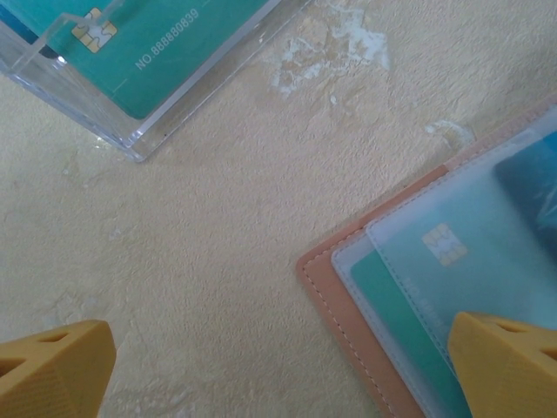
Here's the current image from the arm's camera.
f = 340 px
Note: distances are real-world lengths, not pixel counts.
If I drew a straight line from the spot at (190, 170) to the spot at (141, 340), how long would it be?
6.6 centimeters.
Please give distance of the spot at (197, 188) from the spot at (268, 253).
3.6 centimeters.
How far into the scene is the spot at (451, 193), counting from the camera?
9.9 centimeters.
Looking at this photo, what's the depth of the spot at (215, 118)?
12.8 centimeters.
